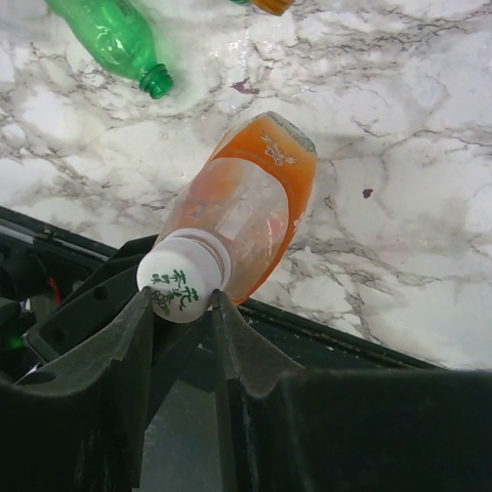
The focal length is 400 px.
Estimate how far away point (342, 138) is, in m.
0.348
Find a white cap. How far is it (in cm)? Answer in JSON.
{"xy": [188, 265], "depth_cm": 14.4}
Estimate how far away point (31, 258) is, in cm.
55.4
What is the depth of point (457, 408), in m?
0.032
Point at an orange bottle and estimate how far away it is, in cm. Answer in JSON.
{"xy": [231, 228], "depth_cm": 17.5}
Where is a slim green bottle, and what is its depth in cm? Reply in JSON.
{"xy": [110, 28], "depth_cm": 35.8}
